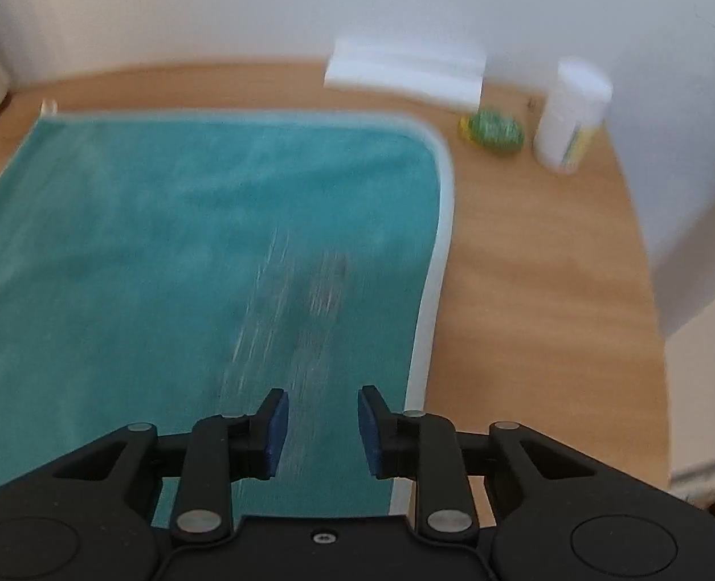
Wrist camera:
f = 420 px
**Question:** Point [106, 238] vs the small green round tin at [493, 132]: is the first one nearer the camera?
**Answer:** Yep

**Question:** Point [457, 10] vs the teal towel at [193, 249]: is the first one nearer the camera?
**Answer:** Nope

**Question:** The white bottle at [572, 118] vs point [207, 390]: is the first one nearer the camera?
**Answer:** Nope

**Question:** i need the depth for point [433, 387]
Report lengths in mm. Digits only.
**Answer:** 202

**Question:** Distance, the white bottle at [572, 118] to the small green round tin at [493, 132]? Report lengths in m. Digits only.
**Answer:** 0.062

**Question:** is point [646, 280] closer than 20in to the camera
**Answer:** Yep

